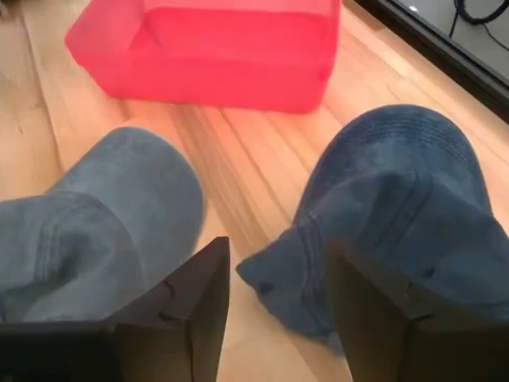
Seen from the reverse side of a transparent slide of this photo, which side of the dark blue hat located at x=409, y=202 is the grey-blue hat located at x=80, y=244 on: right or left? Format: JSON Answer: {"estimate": "right"}
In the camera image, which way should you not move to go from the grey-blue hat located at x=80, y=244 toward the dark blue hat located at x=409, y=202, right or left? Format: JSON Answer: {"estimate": "left"}
